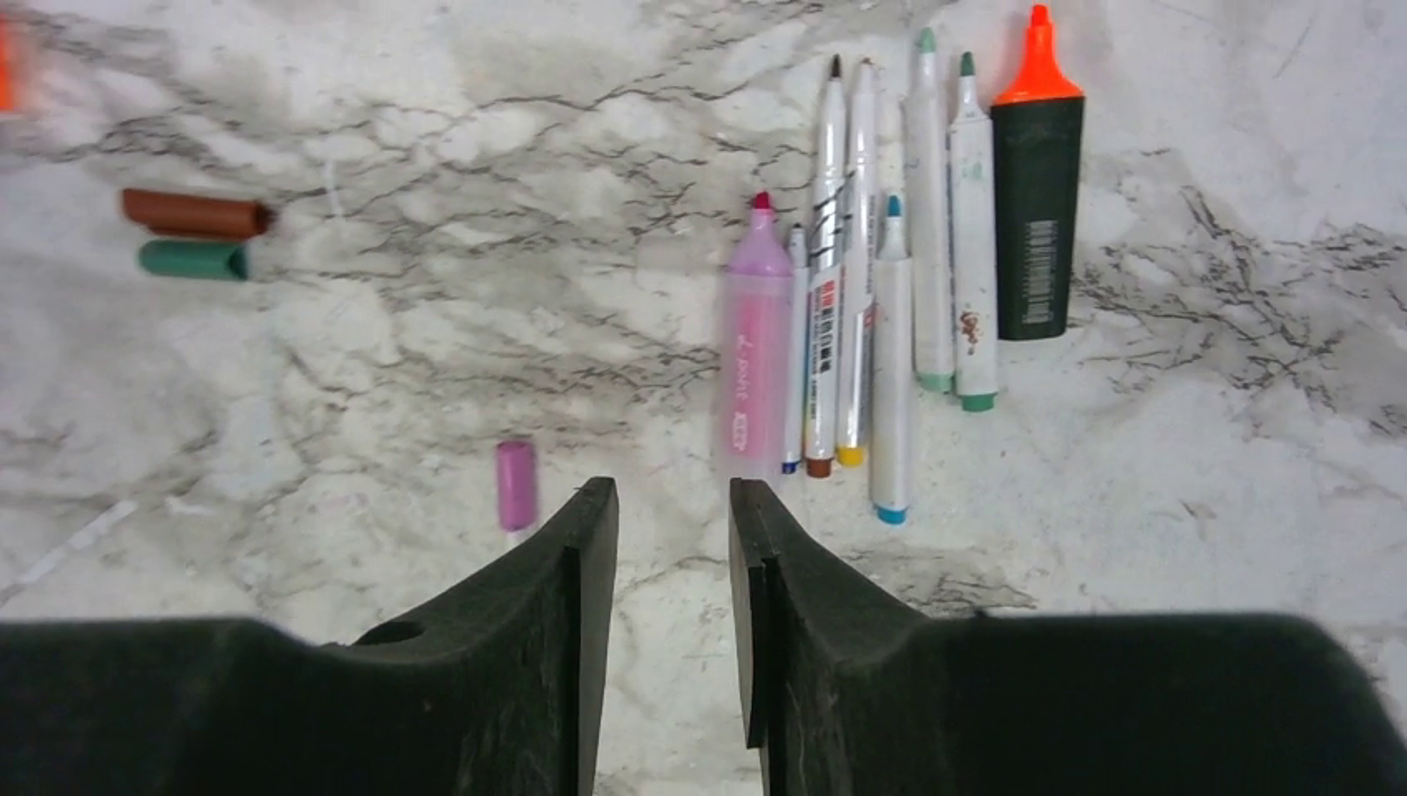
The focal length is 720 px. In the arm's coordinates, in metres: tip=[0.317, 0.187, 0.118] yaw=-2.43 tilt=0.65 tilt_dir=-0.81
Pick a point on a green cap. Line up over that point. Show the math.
Green cap: at (173, 257)
Where the gripper would land: (696, 386)
Offset right in the picture ≈ -0.170 m
Offset up in the picture ≈ 0.045 m
Picture right, in the arm's axes = (cos(yaw), sin(yaw)) = (cos(-2.43), sin(-2.43)) = (-0.757, -0.653)
Picture up, in the arm's axes = (-sin(yaw), cos(yaw)) = (0.653, -0.757)
Move = offset right × picture right + offset up × picture up = -0.170 × (-0.757, -0.653) + 0.045 × (0.653, -0.757) = (0.158, 0.077) m
New position = tip + move = (0.317, 0.187) + (0.158, 0.077) = (0.475, 0.264) m
Length of the move = √(0.158² + 0.077²) = 0.176 m
Already lined up (within 0.02 m)? 0.176 ≥ 0.02, so no
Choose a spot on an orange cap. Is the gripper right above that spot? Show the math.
Orange cap: at (1042, 83)
Where the gripper would land: (696, 386)
Offset right in the picture ≈ 0.104 m
Offset up in the picture ≈ 0.095 m
Picture right, in the arm's axes = (cos(yaw), sin(yaw)) = (cos(-2.43), sin(-2.43)) = (-0.757, -0.653)
Picture up, in the arm's axes = (-sin(yaw), cos(yaw)) = (0.653, -0.757)
Move = offset right × picture right + offset up × picture up = 0.104 × (-0.757, -0.653) + 0.095 × (0.653, -0.757) = (-0.017, -0.140) m
New position = tip + move = (0.317, 0.187) + (-0.017, -0.140) = (0.300, 0.047) m
Length of the move = √((-0.017)² + (-0.140)²) = 0.141 m
Lined up (within 0.02 m)? 0.141 ≥ 0.02, so no
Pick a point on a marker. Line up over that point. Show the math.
Marker: at (891, 448)
Where the gripper would land: (696, 386)
Offset right in the picture ≈ 0.066 m
Offset up in the picture ≈ -0.020 m
Picture right, in the arm's axes = (cos(yaw), sin(yaw)) = (cos(-2.43), sin(-2.43)) = (-0.757, -0.653)
Picture up, in the arm's axes = (-sin(yaw), cos(yaw)) = (0.653, -0.757)
Move = offset right × picture right + offset up × picture up = 0.066 × (-0.757, -0.653) + (-0.020) × (0.653, -0.757) = (-0.063, -0.028) m
New position = tip + move = (0.317, 0.187) + (-0.063, -0.028) = (0.254, 0.159) m
Length of the move = √((-0.063)² + (-0.028)²) = 0.069 m
Already lined up (within 0.02 m)? 0.069 ≥ 0.02, so no
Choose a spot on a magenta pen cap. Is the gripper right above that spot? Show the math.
Magenta pen cap: at (515, 451)
Where the gripper would land: (696, 386)
Offset right in the picture ≈ -0.063 m
Offset up in the picture ≈ -0.022 m
Picture right, in the arm's axes = (cos(yaw), sin(yaw)) = (cos(-2.43), sin(-2.43)) = (-0.757, -0.653)
Picture up, in the arm's axes = (-sin(yaw), cos(yaw)) = (0.653, -0.757)
Move = offset right × picture right + offset up × picture up = -0.063 × (-0.757, -0.653) + (-0.022) × (0.653, -0.757) = (0.033, 0.058) m
New position = tip + move = (0.317, 0.187) + (0.033, 0.058) = (0.350, 0.245) m
Length of the move = √(0.033² + 0.058²) = 0.067 m
Lined up (within 0.02 m)? 0.067 ≥ 0.02, so no
